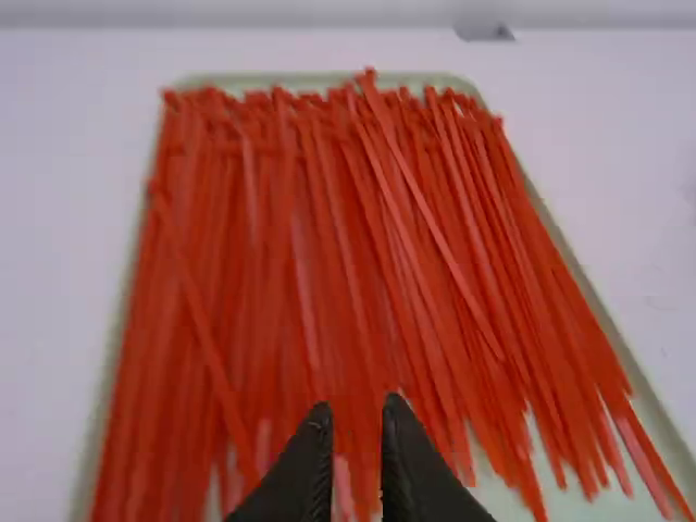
Question: For this image, determine the depth of the spot at [171, 398]. Answer in cm.
Answer: 19.5 cm

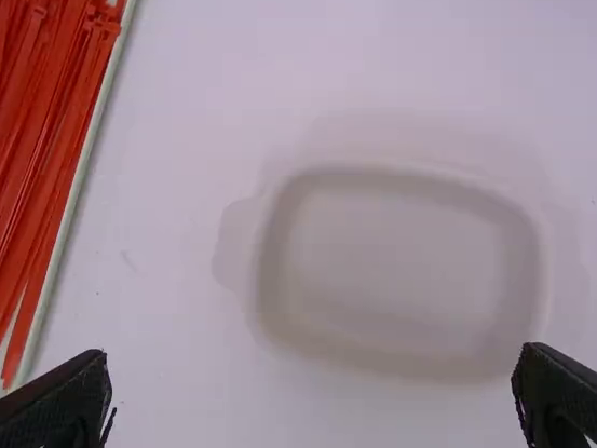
Question: For this image, determine the depth of the spot at [472, 132]. Answer in cm.
Answer: 31.7 cm

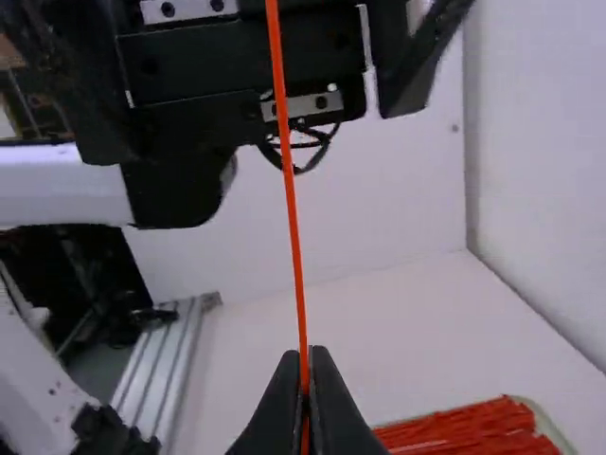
Question: For this image, determine the depth of the spot at [469, 357]. Answer in cm.
Answer: 62.8 cm

